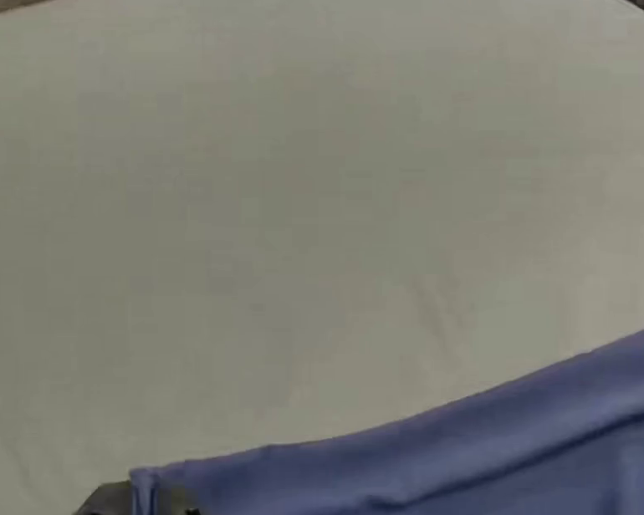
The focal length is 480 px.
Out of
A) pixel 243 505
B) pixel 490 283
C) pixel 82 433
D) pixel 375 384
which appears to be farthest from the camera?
pixel 490 283

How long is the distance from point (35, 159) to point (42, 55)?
247 mm

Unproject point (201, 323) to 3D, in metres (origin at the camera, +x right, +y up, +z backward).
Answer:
(-0.056, -0.031, -0.217)

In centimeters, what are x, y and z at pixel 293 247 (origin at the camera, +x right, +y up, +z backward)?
(-1.5, 0.6, -25.9)

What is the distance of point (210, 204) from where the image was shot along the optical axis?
0.276m

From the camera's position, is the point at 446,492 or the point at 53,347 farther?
the point at 53,347

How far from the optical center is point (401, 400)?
8.06 inches

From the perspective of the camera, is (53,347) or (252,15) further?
(252,15)

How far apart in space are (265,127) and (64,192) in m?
0.152

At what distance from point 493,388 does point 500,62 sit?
400mm

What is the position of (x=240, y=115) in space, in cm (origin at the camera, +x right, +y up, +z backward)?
(-5.8, 10.9, -35.4)

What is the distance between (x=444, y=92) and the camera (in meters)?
0.417

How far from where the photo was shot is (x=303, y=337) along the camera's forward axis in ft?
0.721

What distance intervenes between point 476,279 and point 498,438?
0.107 metres

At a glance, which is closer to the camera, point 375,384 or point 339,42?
point 375,384

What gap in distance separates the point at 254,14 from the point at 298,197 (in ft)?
1.195

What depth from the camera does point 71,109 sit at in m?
0.353

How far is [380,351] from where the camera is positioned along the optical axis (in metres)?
0.220

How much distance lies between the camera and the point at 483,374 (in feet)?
0.718

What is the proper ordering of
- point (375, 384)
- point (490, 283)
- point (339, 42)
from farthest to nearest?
point (339, 42)
point (490, 283)
point (375, 384)

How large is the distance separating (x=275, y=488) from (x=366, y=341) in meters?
0.093

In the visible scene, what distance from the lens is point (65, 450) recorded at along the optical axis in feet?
0.529

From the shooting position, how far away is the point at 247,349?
0.210 m
